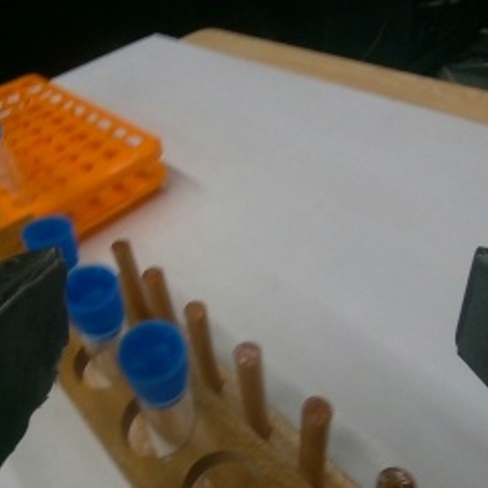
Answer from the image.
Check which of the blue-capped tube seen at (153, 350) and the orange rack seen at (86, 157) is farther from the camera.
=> the orange rack
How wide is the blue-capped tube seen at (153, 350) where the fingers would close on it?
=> 1.3cm
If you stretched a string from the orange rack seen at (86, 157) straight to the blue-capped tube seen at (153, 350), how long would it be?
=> 25.6cm
